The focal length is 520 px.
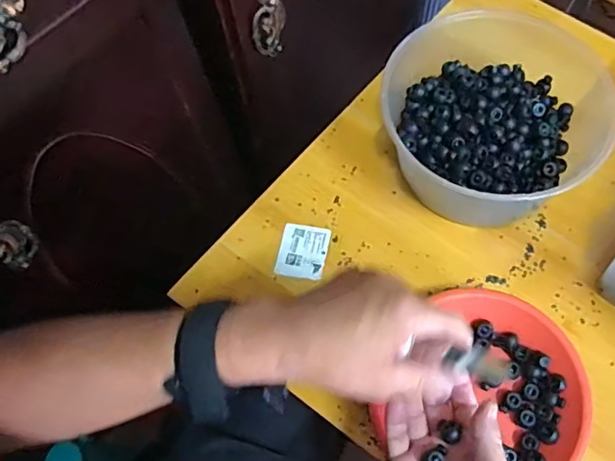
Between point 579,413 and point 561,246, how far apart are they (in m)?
0.18

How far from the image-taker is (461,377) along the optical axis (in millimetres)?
406

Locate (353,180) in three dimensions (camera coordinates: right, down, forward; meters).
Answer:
(0.055, -0.055, 0.584)

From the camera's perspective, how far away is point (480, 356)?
47.3 cm

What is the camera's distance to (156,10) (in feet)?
1.83

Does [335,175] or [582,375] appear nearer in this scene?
[582,375]

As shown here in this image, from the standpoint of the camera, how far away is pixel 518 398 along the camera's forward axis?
1.472 ft

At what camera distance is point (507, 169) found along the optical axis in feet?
1.73

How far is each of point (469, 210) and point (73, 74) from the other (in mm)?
404

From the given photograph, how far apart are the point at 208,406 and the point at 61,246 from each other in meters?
0.35

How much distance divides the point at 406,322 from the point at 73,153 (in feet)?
1.34

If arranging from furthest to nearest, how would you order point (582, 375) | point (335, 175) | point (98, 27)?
1. point (335, 175)
2. point (98, 27)
3. point (582, 375)

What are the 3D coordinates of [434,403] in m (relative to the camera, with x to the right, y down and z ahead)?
(0.104, 0.140, 0.402)

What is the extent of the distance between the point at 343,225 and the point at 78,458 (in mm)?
513

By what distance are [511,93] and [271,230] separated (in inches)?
11.59

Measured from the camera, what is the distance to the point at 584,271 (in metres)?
0.51

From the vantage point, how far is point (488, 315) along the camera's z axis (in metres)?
0.48

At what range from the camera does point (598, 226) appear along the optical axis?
52.5cm

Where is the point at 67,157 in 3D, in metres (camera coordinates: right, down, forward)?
(-0.236, -0.071, 0.571)

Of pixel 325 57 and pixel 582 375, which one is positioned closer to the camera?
pixel 582 375

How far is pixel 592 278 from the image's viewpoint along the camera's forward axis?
502 mm

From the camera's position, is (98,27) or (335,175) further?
(335,175)

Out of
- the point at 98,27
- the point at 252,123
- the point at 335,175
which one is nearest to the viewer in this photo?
the point at 98,27
